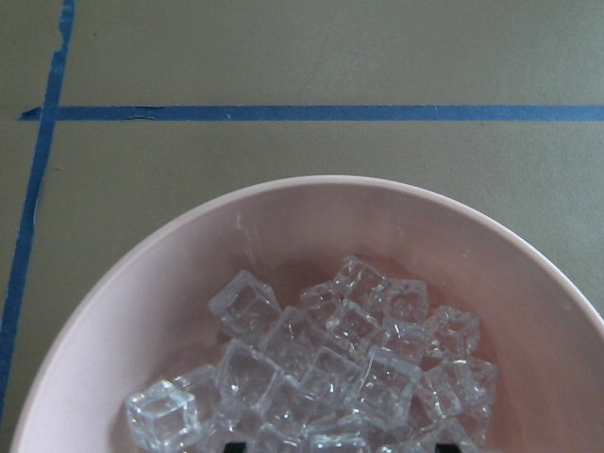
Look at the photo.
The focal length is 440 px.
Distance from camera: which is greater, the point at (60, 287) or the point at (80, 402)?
The point at (60, 287)

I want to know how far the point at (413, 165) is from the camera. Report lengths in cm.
26.1 centimeters

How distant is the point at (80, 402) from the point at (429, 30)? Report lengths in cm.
28.1 centimeters

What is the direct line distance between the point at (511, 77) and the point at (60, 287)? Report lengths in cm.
29.8 centimeters

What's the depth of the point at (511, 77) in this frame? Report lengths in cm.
27.4 centimeters

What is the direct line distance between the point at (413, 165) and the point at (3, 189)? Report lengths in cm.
24.7 centimeters

